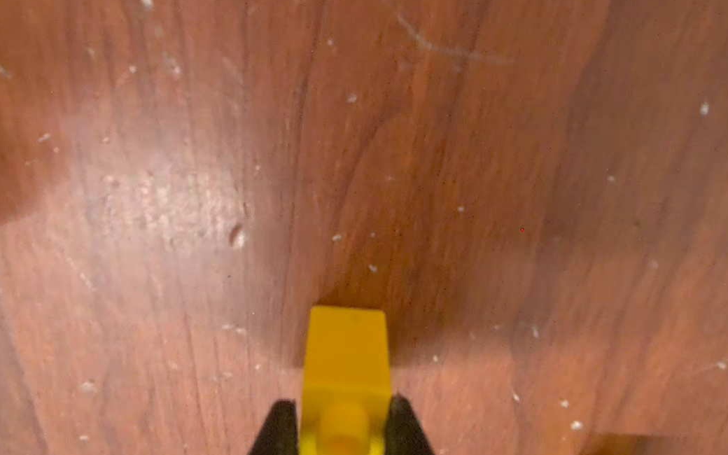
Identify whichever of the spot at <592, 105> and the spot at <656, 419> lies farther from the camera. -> The spot at <656, 419>.
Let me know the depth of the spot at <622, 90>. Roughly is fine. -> About 8 centimeters.
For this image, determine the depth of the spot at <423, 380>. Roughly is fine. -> About 11 centimeters.
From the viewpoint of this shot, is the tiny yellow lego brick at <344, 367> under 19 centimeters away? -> Yes.
